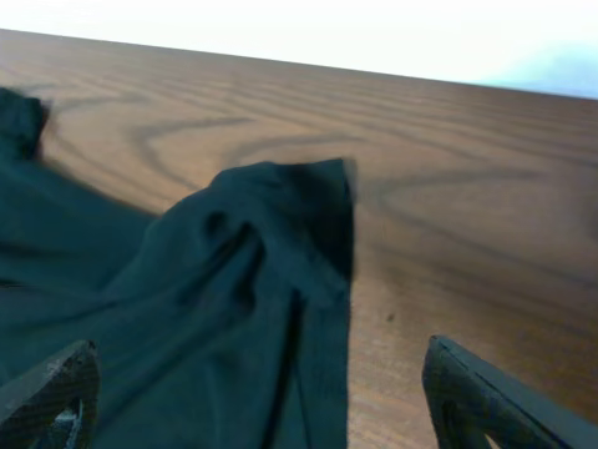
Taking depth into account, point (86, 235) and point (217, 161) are 11.7 cm apart.
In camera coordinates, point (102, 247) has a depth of 29.0 cm.
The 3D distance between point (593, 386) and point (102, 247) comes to 30.9 cm.
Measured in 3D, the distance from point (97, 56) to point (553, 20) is 38.4 cm.
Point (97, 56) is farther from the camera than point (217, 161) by 8.1 cm.
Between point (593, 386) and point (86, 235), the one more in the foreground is point (593, 386).
